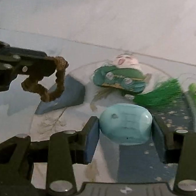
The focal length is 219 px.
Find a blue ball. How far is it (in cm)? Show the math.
Position in the image: (126, 123)
Opposite edges: (123, 145), (127, 103)
Apparent span = √((127 − 123)² + (145 − 103)²) = 42 px
Actual span ≈ 2.8 cm
Depth = focal length × actual span / apparent span = 219 × 2.8 / 42 = 14.6 cm
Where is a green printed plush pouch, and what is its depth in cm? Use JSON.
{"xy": [123, 76], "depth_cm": 32.3}
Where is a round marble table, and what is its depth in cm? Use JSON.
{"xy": [127, 15], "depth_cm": 49.6}
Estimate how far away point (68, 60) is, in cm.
41.2
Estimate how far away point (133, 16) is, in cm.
49.2
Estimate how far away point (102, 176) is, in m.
0.257
